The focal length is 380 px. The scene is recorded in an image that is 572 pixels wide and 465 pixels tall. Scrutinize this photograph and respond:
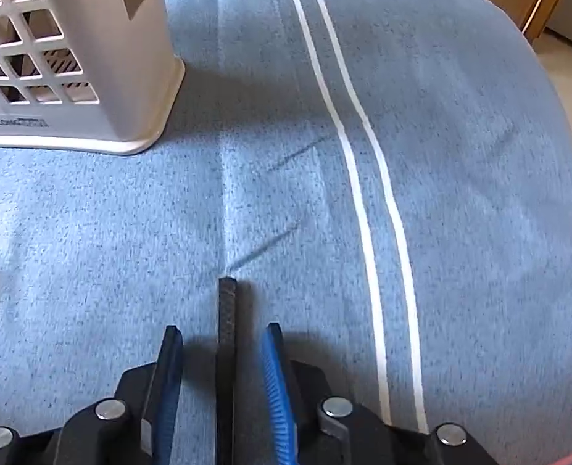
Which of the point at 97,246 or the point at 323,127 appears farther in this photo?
the point at 323,127

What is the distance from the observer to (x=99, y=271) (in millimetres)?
136

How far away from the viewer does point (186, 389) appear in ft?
0.401

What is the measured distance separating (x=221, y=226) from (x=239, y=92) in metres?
0.071

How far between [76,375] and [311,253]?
102 millimetres

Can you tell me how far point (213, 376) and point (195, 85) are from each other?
0.446 ft

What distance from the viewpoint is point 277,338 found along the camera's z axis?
112 millimetres

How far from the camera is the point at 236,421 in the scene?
0.120m

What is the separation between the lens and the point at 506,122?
182 millimetres

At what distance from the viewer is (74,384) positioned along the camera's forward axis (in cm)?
11.7

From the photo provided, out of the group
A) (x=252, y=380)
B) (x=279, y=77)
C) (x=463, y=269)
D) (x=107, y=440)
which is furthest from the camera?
(x=279, y=77)

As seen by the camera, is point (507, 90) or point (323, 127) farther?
point (507, 90)

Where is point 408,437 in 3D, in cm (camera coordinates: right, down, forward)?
(3.1, 4.8, 7.7)

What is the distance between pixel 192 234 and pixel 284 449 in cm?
9.3

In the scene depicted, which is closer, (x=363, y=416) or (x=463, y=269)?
(x=363, y=416)

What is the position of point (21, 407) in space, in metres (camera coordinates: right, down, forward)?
(-0.100, 0.069, 0.109)

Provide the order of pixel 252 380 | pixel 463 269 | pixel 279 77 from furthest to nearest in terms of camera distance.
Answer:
pixel 279 77 → pixel 463 269 → pixel 252 380

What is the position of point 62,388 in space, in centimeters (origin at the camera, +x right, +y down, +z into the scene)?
(-8.2, 5.9, 11.5)

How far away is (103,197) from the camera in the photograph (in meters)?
0.148

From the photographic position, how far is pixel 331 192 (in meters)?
0.157

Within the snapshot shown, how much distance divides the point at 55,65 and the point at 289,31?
0.432 feet

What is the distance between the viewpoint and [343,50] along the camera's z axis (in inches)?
7.47

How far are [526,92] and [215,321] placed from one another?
8.94 inches
